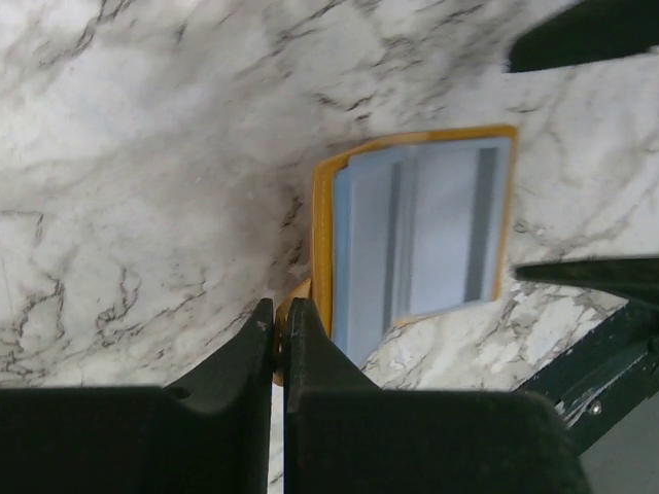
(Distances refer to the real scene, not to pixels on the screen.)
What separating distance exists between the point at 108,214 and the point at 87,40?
0.06 m

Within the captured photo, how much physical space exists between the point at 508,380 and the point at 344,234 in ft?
0.73

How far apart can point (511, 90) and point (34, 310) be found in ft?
0.81

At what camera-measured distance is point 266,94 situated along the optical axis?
0.595 ft

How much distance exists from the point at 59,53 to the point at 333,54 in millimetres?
104

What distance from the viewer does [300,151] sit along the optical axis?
7.69 inches

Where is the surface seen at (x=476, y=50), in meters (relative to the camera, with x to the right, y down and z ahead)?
(0.072, -0.096, 0.223)

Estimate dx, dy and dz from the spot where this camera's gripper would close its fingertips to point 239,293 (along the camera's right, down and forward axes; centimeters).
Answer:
(-2.6, 0.1, 5.3)

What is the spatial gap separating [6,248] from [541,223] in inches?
11.03

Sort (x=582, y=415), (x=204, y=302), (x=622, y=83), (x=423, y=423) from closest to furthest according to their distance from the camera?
(x=423, y=423)
(x=204, y=302)
(x=622, y=83)
(x=582, y=415)

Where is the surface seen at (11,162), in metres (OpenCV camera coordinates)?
(-0.109, -0.029, 0.147)

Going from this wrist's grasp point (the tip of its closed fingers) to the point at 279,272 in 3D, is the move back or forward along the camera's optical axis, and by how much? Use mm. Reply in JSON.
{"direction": "forward", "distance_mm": 60}

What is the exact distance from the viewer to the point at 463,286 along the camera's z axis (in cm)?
24.8

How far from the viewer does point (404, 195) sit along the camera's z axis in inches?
8.19

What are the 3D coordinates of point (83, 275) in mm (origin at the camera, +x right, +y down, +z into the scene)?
(-96, 11, 168)

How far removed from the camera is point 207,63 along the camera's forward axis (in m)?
0.17

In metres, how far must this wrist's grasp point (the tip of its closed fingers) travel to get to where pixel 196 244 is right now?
0.06

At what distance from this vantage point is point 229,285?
0.650 feet

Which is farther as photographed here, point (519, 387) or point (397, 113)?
point (519, 387)

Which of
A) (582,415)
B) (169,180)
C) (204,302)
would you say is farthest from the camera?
(582,415)

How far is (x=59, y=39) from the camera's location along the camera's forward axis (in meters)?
0.14

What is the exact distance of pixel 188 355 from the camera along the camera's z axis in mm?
199

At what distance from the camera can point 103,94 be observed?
0.506ft

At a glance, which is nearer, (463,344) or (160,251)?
(160,251)

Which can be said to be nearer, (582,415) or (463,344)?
(463,344)

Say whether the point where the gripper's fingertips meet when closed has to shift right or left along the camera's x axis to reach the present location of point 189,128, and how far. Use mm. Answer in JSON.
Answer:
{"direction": "left", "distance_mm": 39}

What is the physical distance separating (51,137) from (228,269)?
0.275 ft
